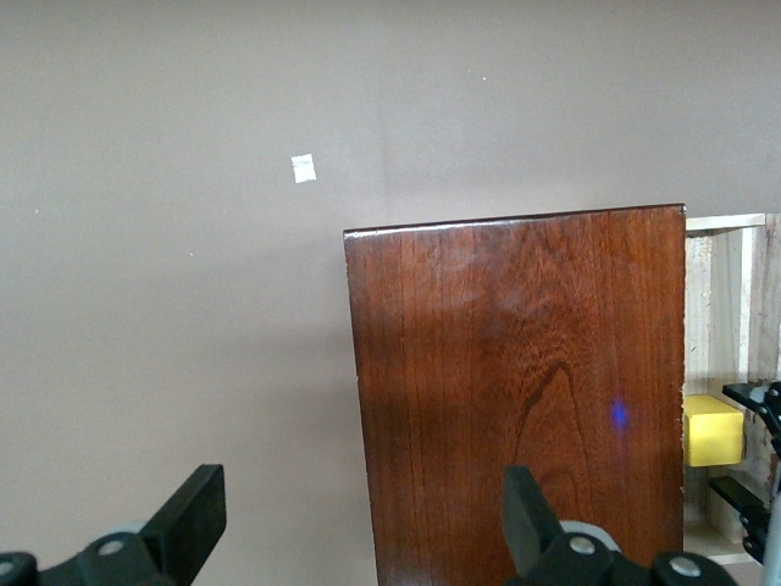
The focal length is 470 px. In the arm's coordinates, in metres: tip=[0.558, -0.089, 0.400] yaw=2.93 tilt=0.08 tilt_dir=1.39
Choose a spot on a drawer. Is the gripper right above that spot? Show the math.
Drawer: at (729, 307)
Going straight down, the gripper lands at: (380, 336)
Error right in the picture ~ 0.317 m
Error up in the picture ~ 0.002 m
Picture right, in the arm's axes = (cos(yaw), sin(yaw)) = (cos(2.93), sin(2.93)) = (-0.978, 0.210)
Picture up, in the arm's axes = (-sin(yaw), cos(yaw)) = (-0.210, -0.978)
Move = error right * picture right + error up * picture up = 0.317 * (-0.978, 0.210) + 0.002 * (-0.210, -0.978) = (-0.310, 0.065) m
Goal = tip + move = (0.558, -0.089) + (-0.310, 0.065) = (0.248, -0.024) m
Length of the move = sqrt((-0.310)**2 + 0.065**2) = 0.317 m
Lined up (within 0.02 m)? 0.317 >= 0.02, so no
